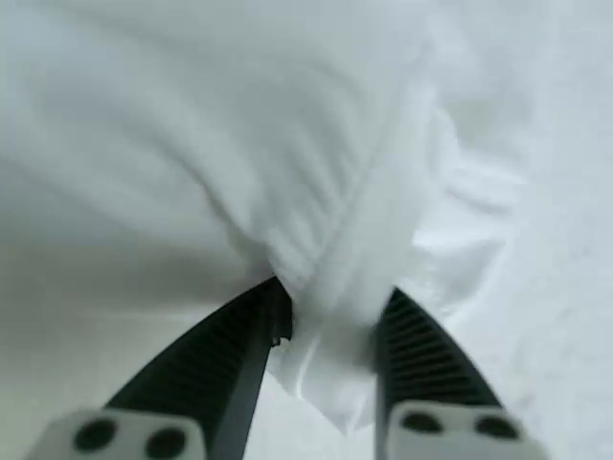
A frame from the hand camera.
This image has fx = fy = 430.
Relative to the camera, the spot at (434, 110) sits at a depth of 14 centimetres.
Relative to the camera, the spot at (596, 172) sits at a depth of 14 centimetres.
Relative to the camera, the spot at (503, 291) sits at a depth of 15 centimetres.
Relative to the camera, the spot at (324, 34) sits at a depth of 13 centimetres.
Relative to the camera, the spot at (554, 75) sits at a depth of 13 centimetres.
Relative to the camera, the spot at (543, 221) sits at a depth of 14 centimetres.
